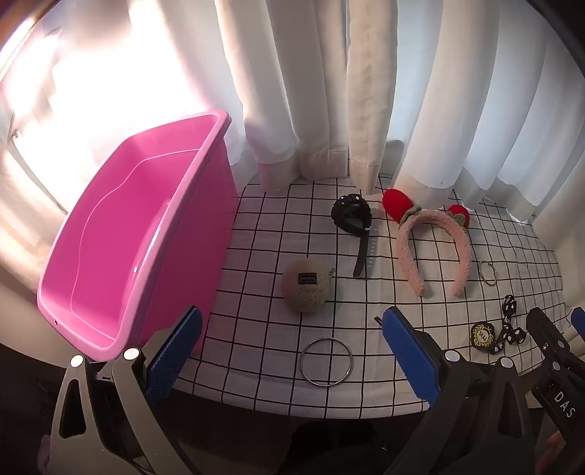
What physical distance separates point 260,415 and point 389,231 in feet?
2.469

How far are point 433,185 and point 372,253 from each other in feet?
0.531

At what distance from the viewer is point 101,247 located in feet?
0.945

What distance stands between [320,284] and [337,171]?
0.780 feet

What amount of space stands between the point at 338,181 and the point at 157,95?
1.264ft

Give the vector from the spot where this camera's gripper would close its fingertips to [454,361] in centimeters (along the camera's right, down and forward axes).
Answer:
(6.0, 0.9, -7.2)

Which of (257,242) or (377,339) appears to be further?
(257,242)

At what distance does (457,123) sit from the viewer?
212 mm

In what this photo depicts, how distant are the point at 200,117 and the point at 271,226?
0.721 ft

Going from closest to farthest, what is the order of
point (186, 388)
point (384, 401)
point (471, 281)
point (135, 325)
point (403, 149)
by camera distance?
point (135, 325) < point (384, 401) < point (186, 388) < point (471, 281) < point (403, 149)

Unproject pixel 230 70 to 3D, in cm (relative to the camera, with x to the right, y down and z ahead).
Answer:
(-8.6, -24.3, 23.6)

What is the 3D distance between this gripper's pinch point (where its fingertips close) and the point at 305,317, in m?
0.189

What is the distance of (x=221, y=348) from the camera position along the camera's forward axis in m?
0.288

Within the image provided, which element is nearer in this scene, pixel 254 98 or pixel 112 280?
pixel 254 98

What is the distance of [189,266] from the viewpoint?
0.788ft

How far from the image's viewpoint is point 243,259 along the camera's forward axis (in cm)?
36.2

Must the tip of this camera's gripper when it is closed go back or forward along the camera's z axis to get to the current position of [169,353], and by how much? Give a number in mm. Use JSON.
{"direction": "back", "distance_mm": 59}

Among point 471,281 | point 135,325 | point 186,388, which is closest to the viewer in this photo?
point 135,325

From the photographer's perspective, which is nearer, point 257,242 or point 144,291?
point 144,291

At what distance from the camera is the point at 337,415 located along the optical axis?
0.225 metres

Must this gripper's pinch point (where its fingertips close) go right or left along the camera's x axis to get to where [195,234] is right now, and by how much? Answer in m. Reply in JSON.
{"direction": "left", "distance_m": 0.114}

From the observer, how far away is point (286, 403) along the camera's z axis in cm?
24.0

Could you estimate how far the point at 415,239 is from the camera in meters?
0.353

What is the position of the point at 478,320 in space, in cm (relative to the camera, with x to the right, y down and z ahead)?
(31.2, 13.0, 26.3)

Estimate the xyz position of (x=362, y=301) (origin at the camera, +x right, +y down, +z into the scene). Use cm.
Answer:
(10.2, 8.5, 30.8)

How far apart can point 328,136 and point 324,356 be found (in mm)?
347

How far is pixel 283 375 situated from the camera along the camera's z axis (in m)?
0.264
